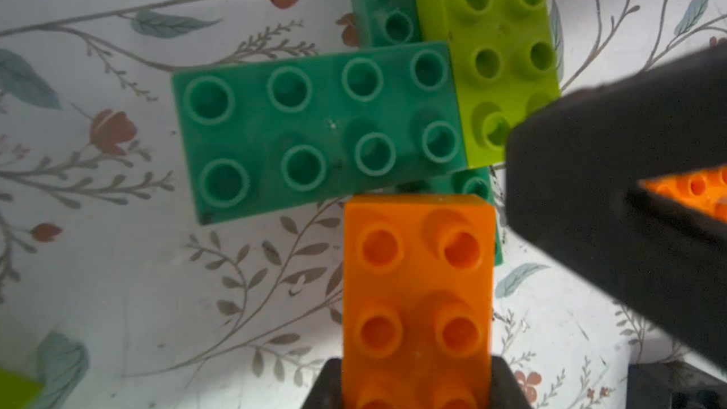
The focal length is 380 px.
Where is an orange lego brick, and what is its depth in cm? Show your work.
Position in the image: (418, 241)
Edges: (343, 348), (489, 351)
Size in pixels = sqrt((489 - 343)**2 + (351 - 348)**2) = 146 px
True size ~ 2.8 cm
Distance = focal length * true size / size in pixels = 380 * 2.8 / 146 = 7.3 cm
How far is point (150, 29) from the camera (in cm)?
11.2
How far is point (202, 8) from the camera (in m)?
0.116
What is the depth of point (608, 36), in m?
0.155
